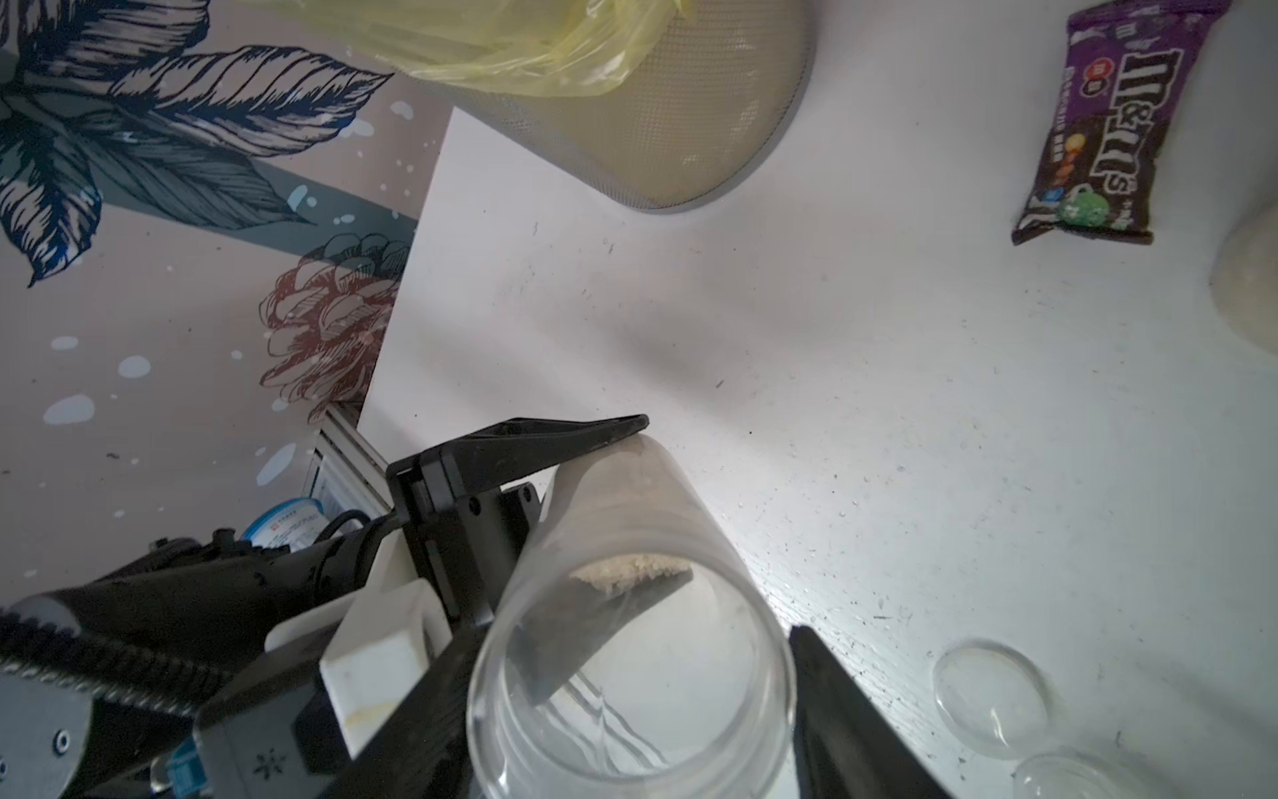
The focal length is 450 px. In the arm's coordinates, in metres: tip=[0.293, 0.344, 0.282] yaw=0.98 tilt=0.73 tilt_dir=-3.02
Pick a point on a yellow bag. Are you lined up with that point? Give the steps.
Yellow bag: at (543, 48)
Going straight down, the gripper lands at: (824, 494)
Gap right in the image ≈ -0.068 m
Gap up in the image ≈ 0.184 m
Image right, in the arm's axes = (cos(yaw), sin(yaw)) = (cos(0.98), sin(0.98)) = (0.557, 0.830)
Image up, in the arm's axes = (-sin(yaw), cos(yaw)) = (-0.830, 0.557)
Move = gap right · image right + gap up · image up = -0.068 · (0.557, 0.830) + 0.184 · (-0.830, 0.557) = (-0.191, 0.046) m
Goal = tip + move = (0.293, 0.344) + (-0.191, 0.046) = (0.102, 0.390) m
Length of the move = √((-0.191)² + 0.046²) = 0.196 m
Lined up (within 0.02 m)? 0.196 ≥ 0.02, so no
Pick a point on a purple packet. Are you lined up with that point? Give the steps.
Purple packet: at (1133, 40)
Going straight down, the gripper lands at: (824, 494)
Gap right in the image ≈ 0.163 m
Gap up in the image ≈ 0.240 m
Image right, in the arm's axes = (cos(yaw), sin(yaw)) = (cos(0.98), sin(0.98)) = (0.557, 0.830)
Image up, in the arm's axes = (-sin(yaw), cos(yaw)) = (-0.830, 0.557)
Move = gap right · image right + gap up · image up = 0.163 · (0.557, 0.830) + 0.240 · (-0.830, 0.557) = (-0.108, 0.269) m
Goal = tip + move = (0.293, 0.344) + (-0.108, 0.269) = (0.185, 0.613) m
Length of the move = √((-0.108)² + 0.269²) = 0.290 m
Lined up (within 0.02 m)? 0.290 ≥ 0.02, so no
